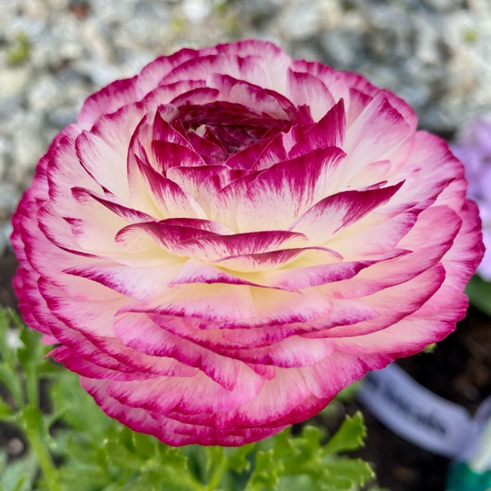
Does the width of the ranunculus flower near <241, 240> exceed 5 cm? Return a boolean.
True
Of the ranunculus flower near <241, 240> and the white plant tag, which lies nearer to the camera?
Between the ranunculus flower near <241, 240> and the white plant tag, the lens is nearest to the ranunculus flower.
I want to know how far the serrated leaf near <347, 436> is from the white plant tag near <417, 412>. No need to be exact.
The 3D distance between the serrated leaf near <347, 436> and the white plant tag near <417, 412> comes to 11 cm.
